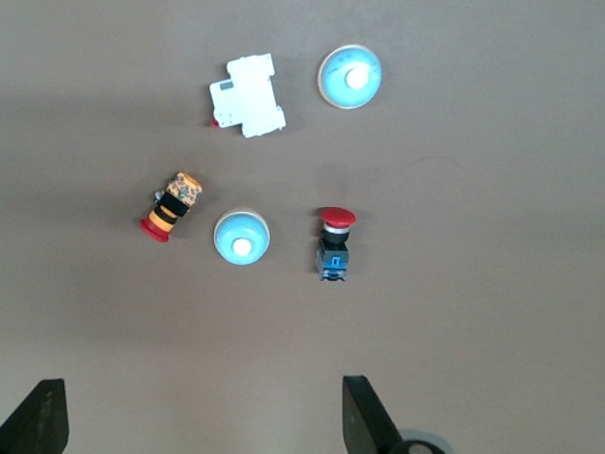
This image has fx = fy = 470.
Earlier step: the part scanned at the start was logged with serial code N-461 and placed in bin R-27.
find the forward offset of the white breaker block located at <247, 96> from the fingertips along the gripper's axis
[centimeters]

32.2 centimetres

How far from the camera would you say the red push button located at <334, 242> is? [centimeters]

51.8 centimetres

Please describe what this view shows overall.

Five small items are spread out on a plain, flat surface: a white module, two round blue pieces with pale centres, and two parts with red caps. The dark fingers of a gripper show at the bottom edge, and nothing is held between them.

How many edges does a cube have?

Twelve edges

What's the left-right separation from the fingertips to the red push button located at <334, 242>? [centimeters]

Right: 12.4 centimetres

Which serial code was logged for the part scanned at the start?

N-461

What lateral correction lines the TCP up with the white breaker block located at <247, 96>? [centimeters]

Right: 2.6 centimetres

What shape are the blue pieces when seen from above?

They look circular from above.

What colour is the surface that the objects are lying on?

The surface is a plain grey-brown.

